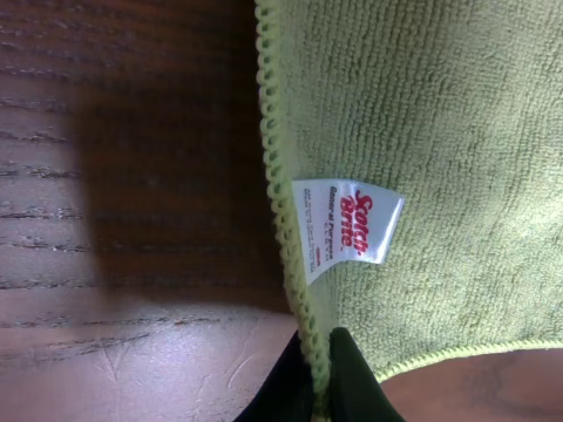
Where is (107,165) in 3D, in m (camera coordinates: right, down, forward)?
(-0.035, -0.009, 0.080)

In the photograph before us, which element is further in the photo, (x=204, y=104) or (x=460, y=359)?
(x=460, y=359)

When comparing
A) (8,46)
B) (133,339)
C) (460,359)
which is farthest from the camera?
(460,359)

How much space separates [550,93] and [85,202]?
0.387 feet

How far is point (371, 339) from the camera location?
109mm

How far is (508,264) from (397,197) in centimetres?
4.8

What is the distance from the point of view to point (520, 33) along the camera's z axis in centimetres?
8.9

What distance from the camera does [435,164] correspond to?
0.316ft

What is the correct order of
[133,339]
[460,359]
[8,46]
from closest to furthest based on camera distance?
[8,46], [133,339], [460,359]

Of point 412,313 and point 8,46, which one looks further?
point 412,313

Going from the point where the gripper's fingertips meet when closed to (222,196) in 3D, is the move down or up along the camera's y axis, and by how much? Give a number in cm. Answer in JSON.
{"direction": "up", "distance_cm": 3.7}

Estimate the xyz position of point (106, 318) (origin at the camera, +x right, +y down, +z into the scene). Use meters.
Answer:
(-0.040, 0.025, 0.092)

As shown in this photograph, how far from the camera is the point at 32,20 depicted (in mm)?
69

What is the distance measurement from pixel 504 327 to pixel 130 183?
122 mm

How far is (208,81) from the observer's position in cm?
7.8

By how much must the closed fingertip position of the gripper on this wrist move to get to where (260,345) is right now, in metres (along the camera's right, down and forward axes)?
(-0.014, 0.003, 0.011)

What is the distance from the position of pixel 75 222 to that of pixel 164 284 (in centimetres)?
2.3

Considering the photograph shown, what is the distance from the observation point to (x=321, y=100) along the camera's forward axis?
8.5 cm

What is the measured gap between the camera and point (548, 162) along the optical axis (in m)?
0.102

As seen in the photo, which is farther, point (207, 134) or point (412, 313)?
point (412, 313)

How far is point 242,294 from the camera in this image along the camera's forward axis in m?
0.099

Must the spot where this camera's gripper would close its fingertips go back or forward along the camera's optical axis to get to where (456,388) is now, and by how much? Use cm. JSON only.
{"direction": "forward", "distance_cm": 4.1}

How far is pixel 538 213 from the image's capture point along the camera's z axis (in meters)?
0.108

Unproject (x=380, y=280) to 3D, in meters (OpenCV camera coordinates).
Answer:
(0.028, 0.019, 0.104)

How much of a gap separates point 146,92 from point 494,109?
8.4cm

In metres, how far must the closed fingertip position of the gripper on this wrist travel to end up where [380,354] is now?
0.029

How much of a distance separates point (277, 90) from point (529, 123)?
0.071 meters
